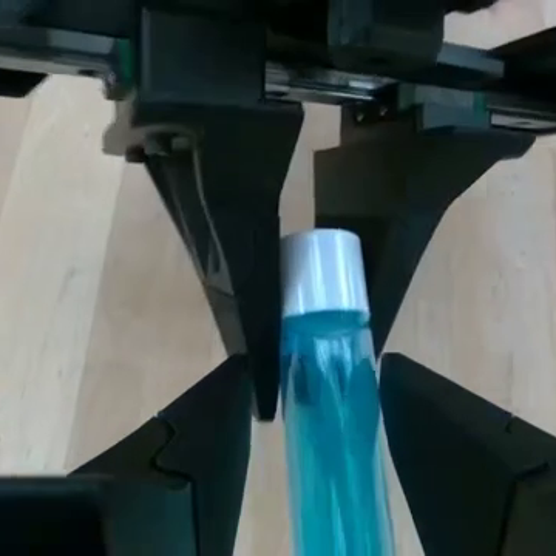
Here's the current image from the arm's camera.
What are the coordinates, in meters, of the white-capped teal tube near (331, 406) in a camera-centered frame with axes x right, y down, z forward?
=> 0.013, 0.025, 0.101
